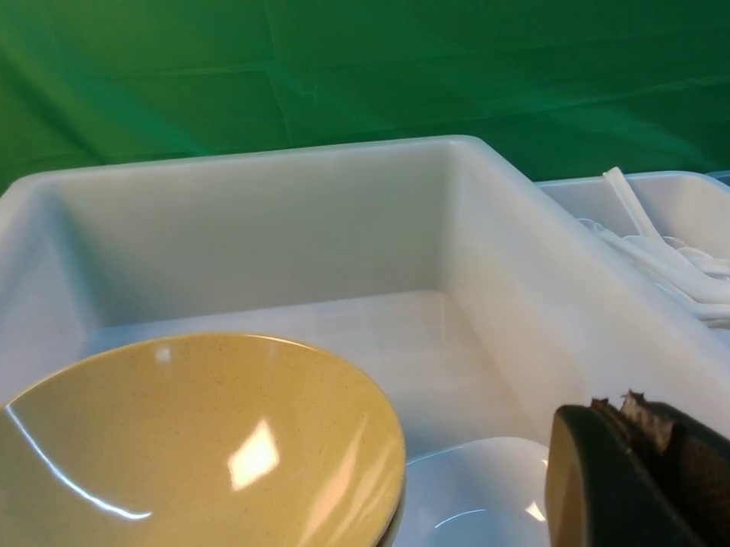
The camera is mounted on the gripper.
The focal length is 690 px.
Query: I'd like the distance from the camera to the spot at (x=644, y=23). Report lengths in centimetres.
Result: 68.6
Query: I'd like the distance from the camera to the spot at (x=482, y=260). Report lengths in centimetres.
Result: 60.3
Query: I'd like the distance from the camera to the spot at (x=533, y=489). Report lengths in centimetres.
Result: 42.7
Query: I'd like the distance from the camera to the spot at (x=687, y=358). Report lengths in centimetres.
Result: 34.0
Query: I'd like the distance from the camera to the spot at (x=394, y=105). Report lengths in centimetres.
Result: 68.9
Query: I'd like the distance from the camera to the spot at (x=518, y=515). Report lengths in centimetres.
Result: 41.6
